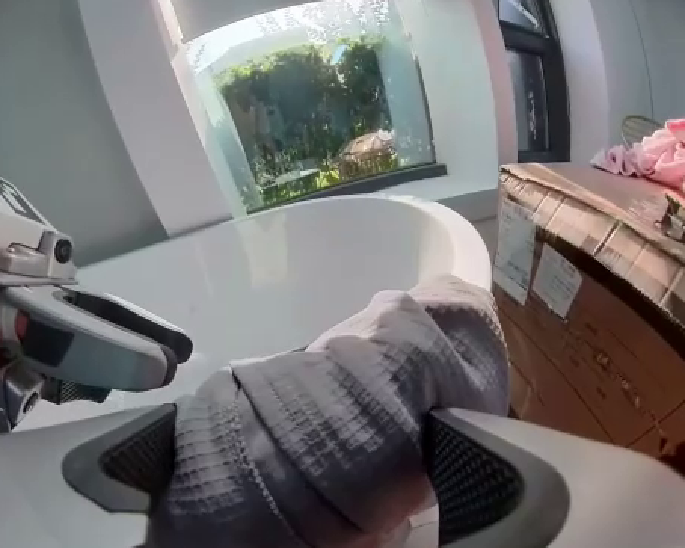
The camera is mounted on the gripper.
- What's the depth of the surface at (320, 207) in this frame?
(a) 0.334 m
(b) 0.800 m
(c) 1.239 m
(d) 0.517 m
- (d)
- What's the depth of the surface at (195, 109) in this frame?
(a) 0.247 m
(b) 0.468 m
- (b)
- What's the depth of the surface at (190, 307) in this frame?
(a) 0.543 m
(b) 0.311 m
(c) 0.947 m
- (a)
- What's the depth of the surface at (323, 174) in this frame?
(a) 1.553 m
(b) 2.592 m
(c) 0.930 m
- (c)
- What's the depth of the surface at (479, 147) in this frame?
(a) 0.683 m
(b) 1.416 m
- (a)
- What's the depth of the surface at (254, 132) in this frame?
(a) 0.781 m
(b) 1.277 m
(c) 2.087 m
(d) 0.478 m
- (a)
